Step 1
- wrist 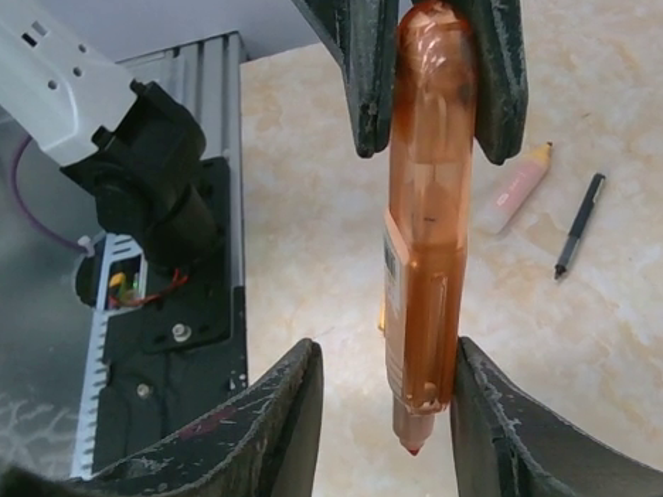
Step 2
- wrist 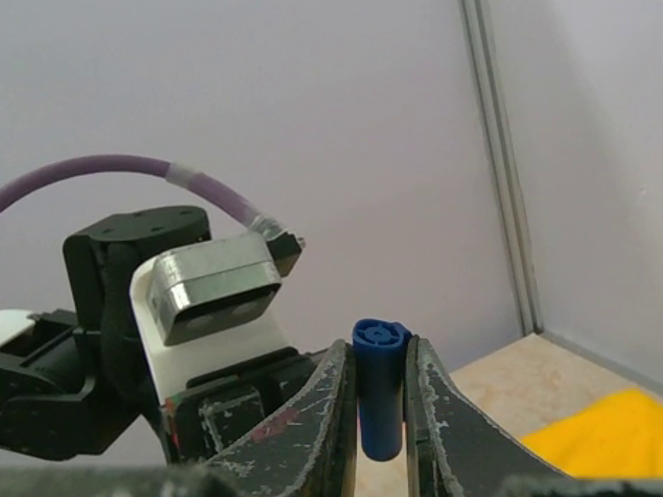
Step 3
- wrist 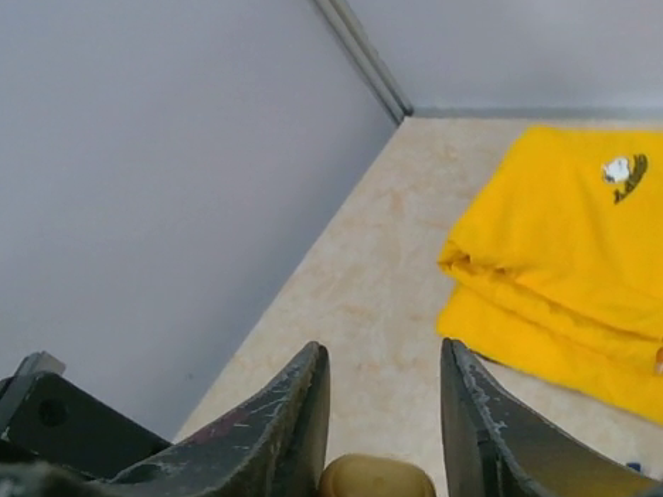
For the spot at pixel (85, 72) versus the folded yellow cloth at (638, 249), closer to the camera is the folded yellow cloth at (638, 249).
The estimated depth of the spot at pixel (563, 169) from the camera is 58.1 centimeters.
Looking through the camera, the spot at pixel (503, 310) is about 55.7 centimeters away.
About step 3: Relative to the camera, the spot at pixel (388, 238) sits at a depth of 78.4 centimeters.
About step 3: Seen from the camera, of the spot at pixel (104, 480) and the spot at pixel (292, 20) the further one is the spot at pixel (292, 20).
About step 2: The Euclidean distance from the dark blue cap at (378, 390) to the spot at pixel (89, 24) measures 72.9 centimeters.
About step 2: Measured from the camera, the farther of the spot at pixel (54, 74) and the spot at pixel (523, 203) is the spot at pixel (523, 203).
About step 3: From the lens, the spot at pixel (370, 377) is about 65.3 centimeters away.
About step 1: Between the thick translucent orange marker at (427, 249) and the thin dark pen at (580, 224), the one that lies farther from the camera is the thin dark pen.
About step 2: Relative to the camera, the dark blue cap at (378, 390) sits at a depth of 13.9 centimeters.
